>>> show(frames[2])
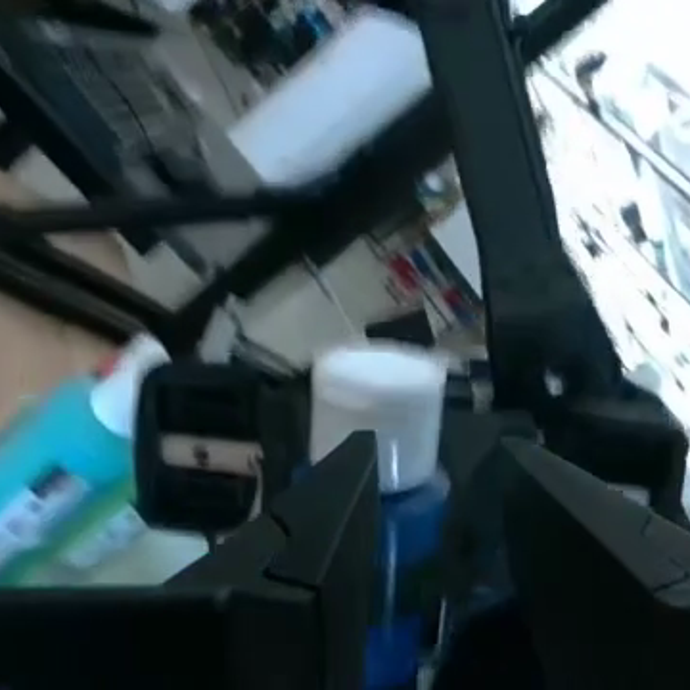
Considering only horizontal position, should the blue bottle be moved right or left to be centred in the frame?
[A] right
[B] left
A
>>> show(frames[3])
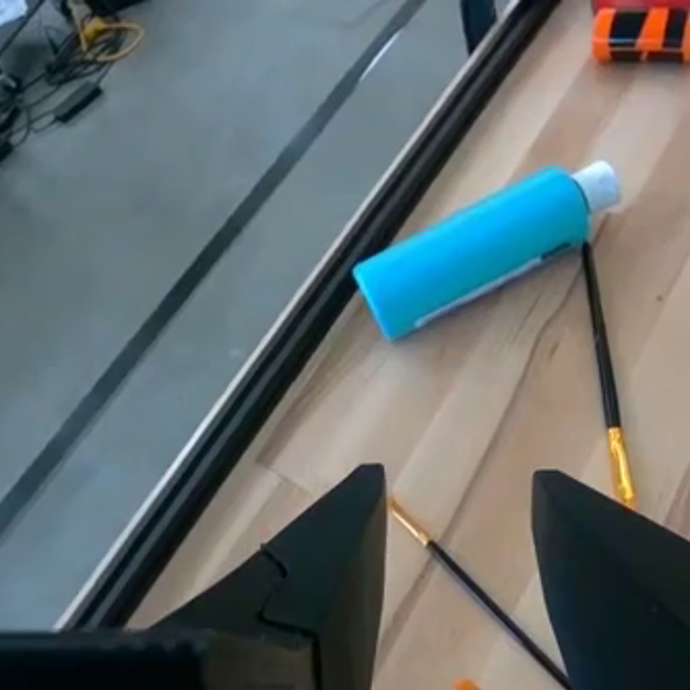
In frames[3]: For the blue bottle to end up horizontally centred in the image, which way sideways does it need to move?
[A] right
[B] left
B
